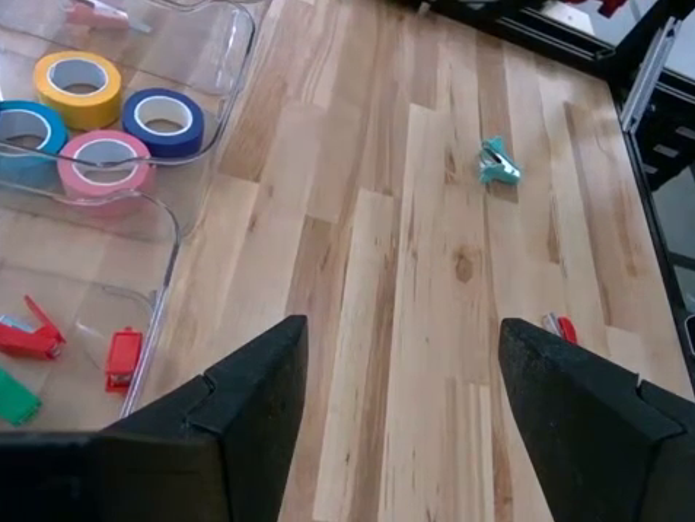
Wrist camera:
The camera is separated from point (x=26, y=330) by 290 millimetres.
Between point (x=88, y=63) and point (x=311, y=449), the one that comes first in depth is point (x=311, y=449).
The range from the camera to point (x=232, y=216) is 396 millimetres.
